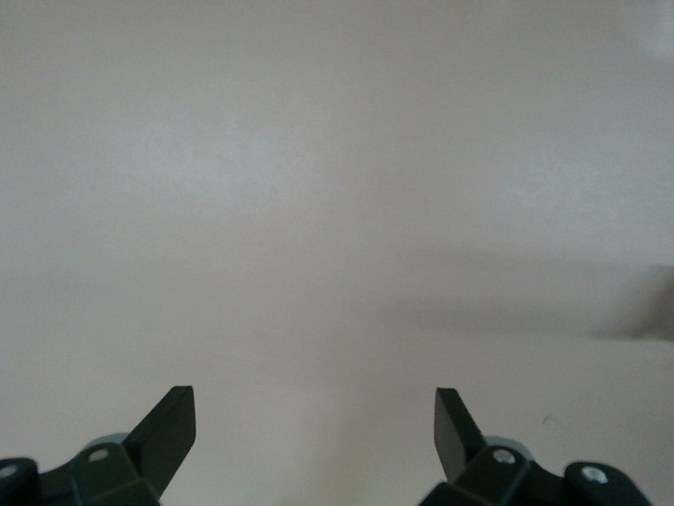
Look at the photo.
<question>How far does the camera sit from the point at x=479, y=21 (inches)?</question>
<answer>Roughly 22.8 in from the viewpoint.</answer>
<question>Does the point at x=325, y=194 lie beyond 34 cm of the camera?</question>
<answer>yes</answer>
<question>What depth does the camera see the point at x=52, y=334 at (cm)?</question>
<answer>I'd estimate 66.2 cm.</answer>
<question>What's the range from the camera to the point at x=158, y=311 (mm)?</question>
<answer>Somewhere near 652 mm.</answer>
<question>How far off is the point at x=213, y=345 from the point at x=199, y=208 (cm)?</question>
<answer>About 22.0 cm.</answer>
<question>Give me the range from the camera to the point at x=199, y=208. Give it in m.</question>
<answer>0.627 m, roughly.</answer>
